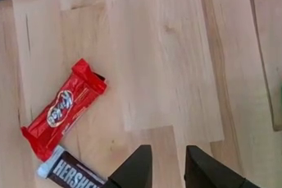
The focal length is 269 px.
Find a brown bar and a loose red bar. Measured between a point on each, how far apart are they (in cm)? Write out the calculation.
Brown bar: pixel (72, 177), depth ≈ 23.6 cm
Loose red bar: pixel (64, 108), depth ≈ 23.4 cm
Difference in the image plane ≈ 6.1 cm
Depth difference = 23.6 - 23.4 = 0.2 cm
Straight-line distance = sqrt(difference in the image plane^2 + depth difference^2) = sqrt(6.1^2 + 0.2^2) = 6.1 cm
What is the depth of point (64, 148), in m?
0.244
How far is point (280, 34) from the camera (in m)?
0.239
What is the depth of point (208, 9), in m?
0.244
